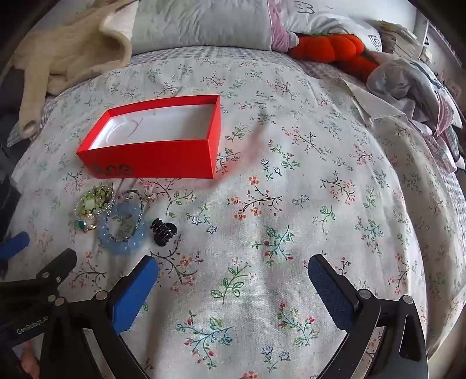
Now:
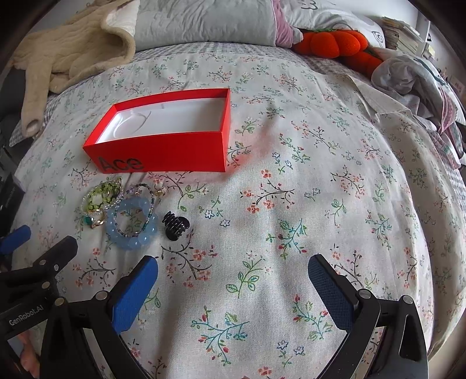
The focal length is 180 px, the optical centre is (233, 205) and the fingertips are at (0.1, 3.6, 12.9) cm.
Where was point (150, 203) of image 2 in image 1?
[139, 209]
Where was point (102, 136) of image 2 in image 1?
[95, 142]
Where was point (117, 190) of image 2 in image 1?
[109, 195]
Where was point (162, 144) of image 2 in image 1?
[152, 151]
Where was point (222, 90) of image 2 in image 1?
[212, 96]
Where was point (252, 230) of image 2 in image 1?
[238, 236]
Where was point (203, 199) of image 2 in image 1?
[190, 205]
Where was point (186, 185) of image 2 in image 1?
[174, 192]
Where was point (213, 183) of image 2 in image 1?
[201, 190]
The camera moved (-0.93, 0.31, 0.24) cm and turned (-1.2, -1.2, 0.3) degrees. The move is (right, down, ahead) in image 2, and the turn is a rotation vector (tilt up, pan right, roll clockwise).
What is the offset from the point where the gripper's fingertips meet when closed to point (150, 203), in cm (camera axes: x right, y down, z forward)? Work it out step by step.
In image 1: (139, 209)
Lens distortion: too large to triangulate
Depth by eye ≈ 17.2 cm
Right of the camera ≈ -8.7 cm
Down from the camera ≈ -0.2 cm
From the fingertips = (right, down, depth) - fingertips = (-8.7, -0.2, 17.2) - (0.1, 3.6, 12.9) = (-8.8, -3.8, 4.3) cm
Between the fingers? no
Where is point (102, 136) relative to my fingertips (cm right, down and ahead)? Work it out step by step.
In image 1: (95, 142)
Lens distortion: too large to triangulate
Depth by eye ≈ 18.0 cm
Right of the camera ≈ -17.6 cm
Down from the camera ≈ -9.2 cm
From the fingertips = (right, down, depth) - fingertips = (-17.6, -9.2, 18.0) - (0.1, 3.6, 12.9) = (-17.7, -12.8, 5.1) cm
Between the fingers? no
